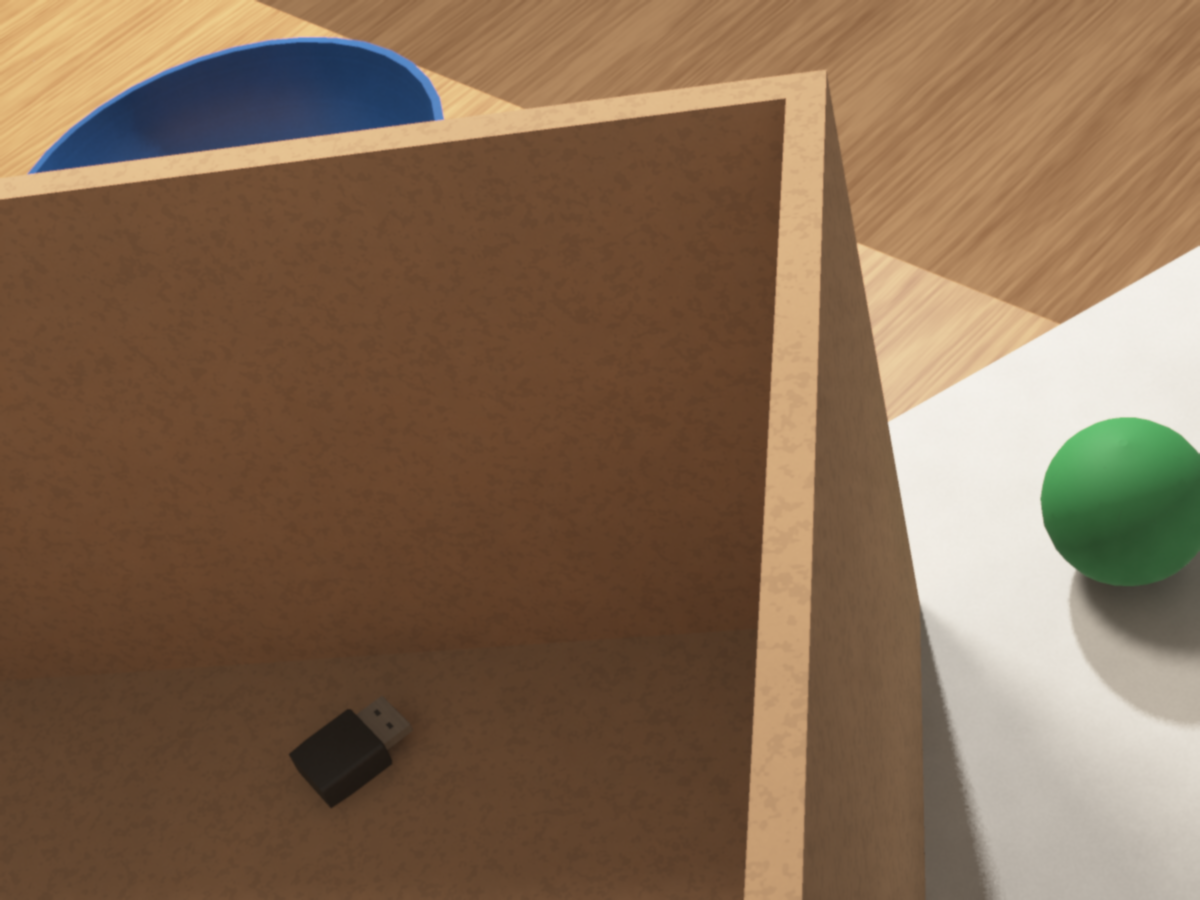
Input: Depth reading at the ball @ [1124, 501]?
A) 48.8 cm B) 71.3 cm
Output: A
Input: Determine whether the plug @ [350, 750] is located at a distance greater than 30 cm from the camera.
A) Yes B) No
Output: A
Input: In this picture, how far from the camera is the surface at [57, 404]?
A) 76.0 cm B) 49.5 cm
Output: B
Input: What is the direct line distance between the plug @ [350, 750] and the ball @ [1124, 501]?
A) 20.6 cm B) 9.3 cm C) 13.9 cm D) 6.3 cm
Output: A
